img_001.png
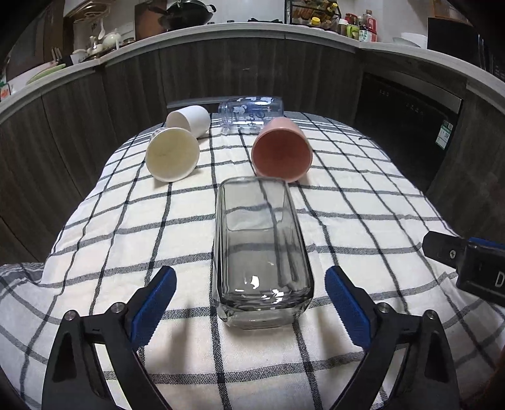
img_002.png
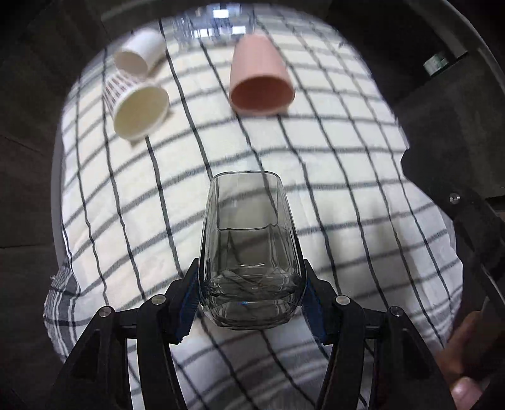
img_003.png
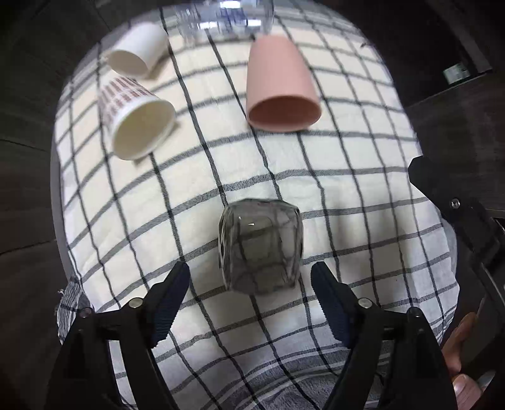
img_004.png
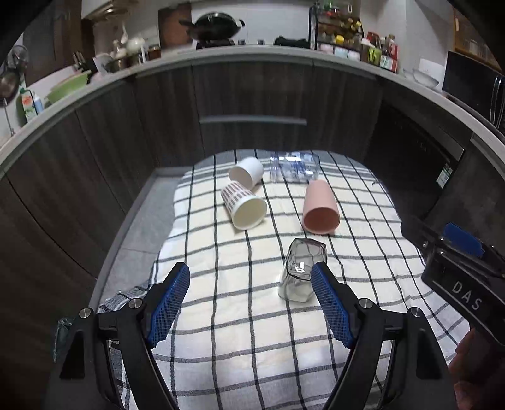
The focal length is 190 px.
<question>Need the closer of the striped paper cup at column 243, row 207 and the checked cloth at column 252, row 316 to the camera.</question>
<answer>the checked cloth</answer>
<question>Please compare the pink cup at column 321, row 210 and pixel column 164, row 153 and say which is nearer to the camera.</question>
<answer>the pink cup at column 321, row 210</answer>
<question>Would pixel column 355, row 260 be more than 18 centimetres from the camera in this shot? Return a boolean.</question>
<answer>true</answer>
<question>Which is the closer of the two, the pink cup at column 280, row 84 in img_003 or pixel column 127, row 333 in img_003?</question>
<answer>pixel column 127, row 333 in img_003</answer>
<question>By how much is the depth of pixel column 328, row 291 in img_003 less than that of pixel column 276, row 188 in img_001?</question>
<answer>4.7 centimetres</answer>
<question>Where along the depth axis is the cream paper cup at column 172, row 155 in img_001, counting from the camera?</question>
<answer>22.8 centimetres</answer>
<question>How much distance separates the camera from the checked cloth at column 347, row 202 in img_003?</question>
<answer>21.8 centimetres</answer>
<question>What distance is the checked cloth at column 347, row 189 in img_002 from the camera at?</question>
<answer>22.9 centimetres</answer>
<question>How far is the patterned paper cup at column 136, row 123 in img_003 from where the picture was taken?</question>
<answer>14.0 centimetres</answer>
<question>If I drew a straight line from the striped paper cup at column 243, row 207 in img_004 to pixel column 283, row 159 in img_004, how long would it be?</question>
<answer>18.2 centimetres</answer>
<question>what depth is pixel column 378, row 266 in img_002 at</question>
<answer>22.3 centimetres</answer>
